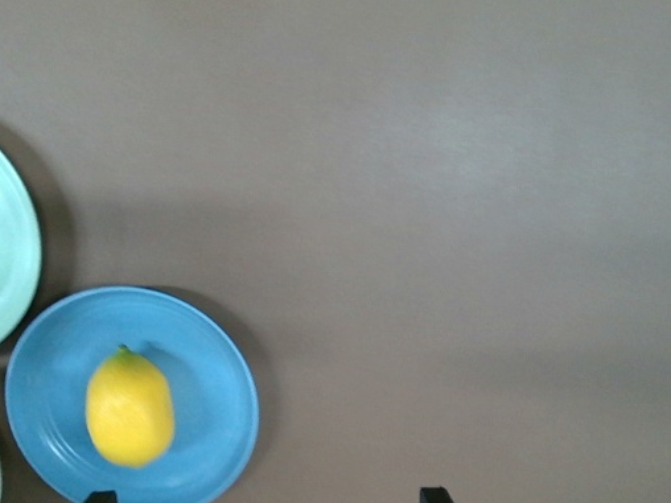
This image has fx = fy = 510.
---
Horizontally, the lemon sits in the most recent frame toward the left.
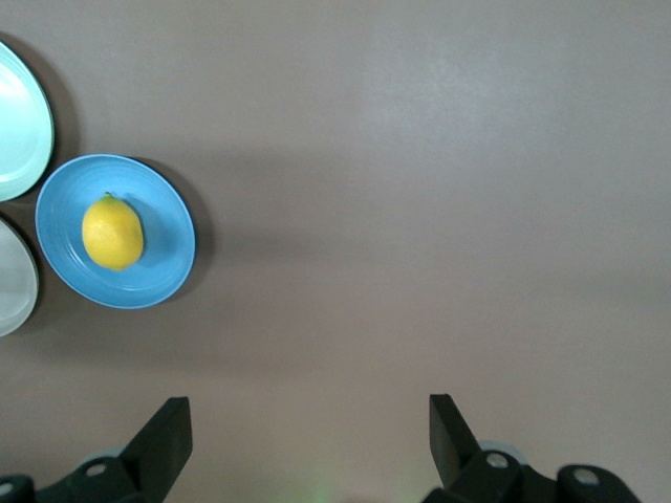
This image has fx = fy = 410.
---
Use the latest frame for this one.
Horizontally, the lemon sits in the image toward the left.
